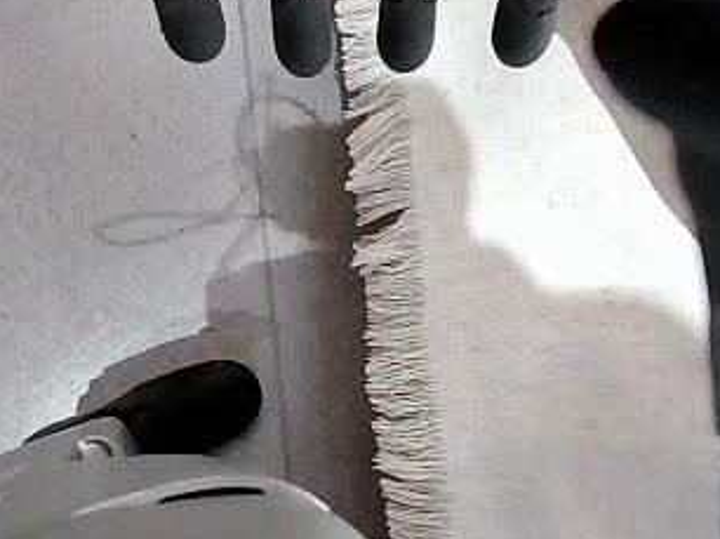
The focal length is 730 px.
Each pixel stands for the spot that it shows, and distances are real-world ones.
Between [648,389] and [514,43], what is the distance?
214 millimetres

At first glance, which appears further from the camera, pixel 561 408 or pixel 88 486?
pixel 561 408

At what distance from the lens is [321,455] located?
0.57 meters

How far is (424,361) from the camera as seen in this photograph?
39.3 cm

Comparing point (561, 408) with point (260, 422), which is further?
point (260, 422)

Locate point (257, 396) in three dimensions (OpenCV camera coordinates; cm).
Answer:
(-7.9, 9.7, 56.2)

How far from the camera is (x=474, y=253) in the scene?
0.38m

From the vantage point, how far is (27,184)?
55.7 centimetres

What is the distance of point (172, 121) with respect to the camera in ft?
1.90

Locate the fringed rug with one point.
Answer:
(532,351)

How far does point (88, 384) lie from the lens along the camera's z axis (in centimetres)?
54.9

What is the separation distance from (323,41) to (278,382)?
419mm

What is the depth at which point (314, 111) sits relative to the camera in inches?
23.43

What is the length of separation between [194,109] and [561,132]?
0.32m

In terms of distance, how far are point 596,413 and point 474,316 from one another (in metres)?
0.07

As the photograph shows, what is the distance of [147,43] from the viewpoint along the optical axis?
0.58 metres

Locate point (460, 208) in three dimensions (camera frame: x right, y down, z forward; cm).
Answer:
(5.2, -3.2, 39.0)

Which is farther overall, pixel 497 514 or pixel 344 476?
pixel 344 476
